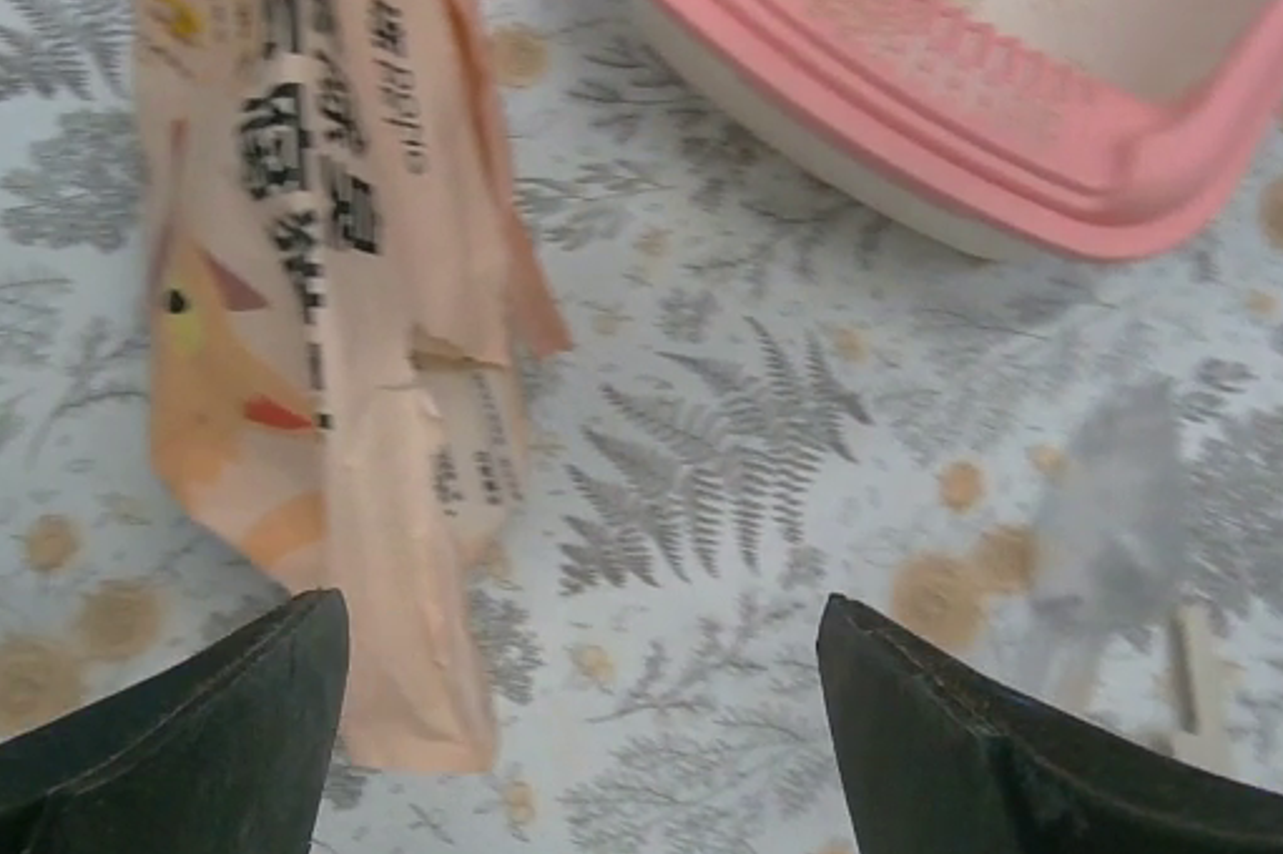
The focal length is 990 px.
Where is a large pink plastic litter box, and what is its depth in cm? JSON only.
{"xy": [1083, 111], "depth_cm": 36.3}
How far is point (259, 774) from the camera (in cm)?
11.3
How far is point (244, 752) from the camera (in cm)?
10.8
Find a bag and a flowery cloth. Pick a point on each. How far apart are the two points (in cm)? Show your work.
Bag: pixel (347, 282), depth ≈ 24.0 cm
Flowery cloth: pixel (804, 405), depth ≈ 42.8 cm
Difference in the image plane ≈ 15.2 cm
Depth difference = 42.8 - 24.0 = 18.8 cm
Total distance = √(difference in the image plane² + depth difference²) = √(15.2² + 18.8²) = 24.2 cm
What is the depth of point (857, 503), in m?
0.427
